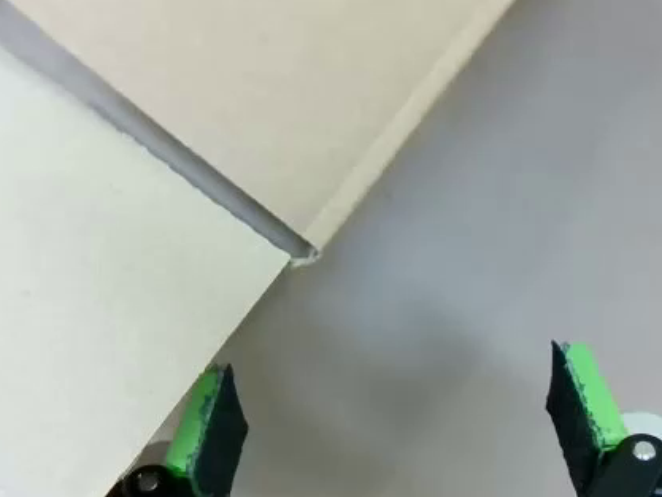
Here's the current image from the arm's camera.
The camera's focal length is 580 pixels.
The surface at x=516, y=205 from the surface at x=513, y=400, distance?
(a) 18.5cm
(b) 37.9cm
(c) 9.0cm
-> c
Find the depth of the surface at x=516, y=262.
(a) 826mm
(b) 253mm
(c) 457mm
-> b
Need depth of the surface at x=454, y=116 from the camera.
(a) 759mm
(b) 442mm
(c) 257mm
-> c
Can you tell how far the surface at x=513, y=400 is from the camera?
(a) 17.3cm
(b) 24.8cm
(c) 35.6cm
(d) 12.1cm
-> b
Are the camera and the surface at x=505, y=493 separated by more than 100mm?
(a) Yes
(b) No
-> a
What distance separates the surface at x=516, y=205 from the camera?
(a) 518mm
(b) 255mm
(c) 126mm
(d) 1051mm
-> b
